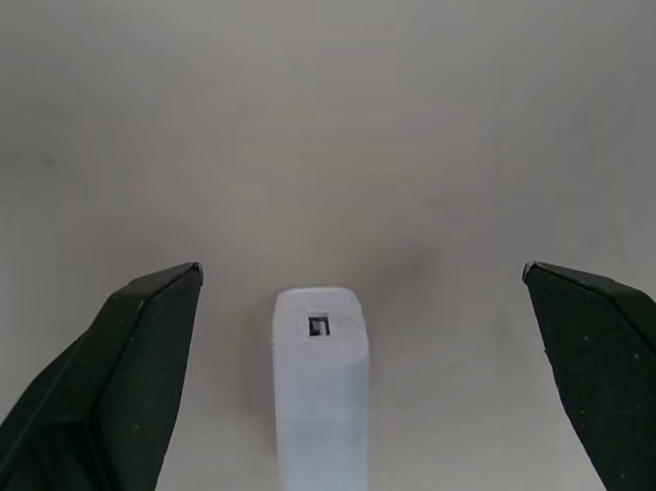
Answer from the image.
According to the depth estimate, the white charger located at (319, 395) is 11 centimetres from the camera.
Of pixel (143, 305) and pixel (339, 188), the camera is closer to pixel (143, 305).
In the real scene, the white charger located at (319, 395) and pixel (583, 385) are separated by 5 centimetres, point to point.
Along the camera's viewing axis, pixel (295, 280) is 13 centimetres out.
